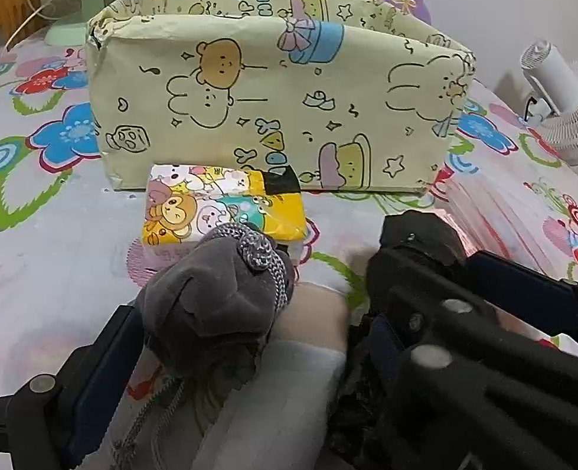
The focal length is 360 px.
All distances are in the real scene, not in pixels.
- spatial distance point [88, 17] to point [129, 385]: 515 millimetres.
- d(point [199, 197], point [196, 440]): 101 millimetres.
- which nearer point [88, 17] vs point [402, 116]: Point [402, 116].
